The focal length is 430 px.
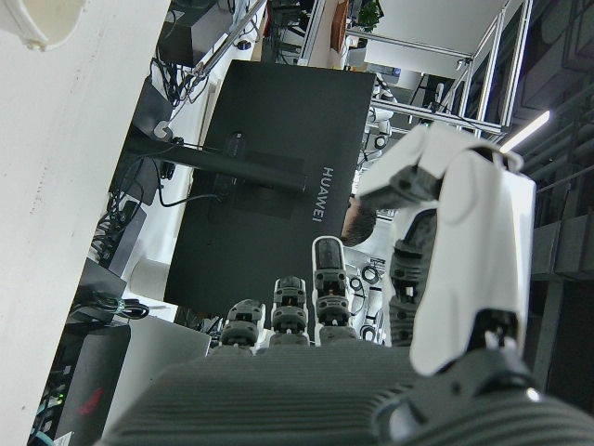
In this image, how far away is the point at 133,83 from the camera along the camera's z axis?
0.616m

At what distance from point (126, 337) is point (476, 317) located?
0.888 meters

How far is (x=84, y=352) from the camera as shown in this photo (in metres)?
0.721

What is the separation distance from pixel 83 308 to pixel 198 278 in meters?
0.210

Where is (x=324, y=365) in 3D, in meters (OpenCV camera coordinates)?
(0.007, 0.039, 0.122)

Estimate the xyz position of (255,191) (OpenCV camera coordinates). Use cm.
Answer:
(-8.4, -6.8, 85.0)

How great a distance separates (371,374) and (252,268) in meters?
0.738

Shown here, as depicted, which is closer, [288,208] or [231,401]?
[231,401]

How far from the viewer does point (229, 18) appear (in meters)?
0.928

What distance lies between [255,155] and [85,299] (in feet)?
1.324

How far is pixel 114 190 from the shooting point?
76.3 centimetres

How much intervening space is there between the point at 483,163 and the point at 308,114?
77.6 centimetres

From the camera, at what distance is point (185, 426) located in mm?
117

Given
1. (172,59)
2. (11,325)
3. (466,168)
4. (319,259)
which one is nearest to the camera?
(466,168)

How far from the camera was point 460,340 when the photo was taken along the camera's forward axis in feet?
0.315

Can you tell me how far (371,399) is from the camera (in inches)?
3.75

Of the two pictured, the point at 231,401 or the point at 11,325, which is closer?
the point at 231,401

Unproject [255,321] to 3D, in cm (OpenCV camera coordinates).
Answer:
(-2.0, 4.5, 20.4)

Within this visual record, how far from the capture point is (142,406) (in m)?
0.105

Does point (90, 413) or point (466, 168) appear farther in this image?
point (90, 413)

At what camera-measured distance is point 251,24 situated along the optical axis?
48.45 inches

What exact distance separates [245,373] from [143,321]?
908 mm

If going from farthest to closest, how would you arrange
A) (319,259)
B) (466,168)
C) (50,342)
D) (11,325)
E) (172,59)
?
(172,59) → (50,342) → (11,325) → (319,259) → (466,168)
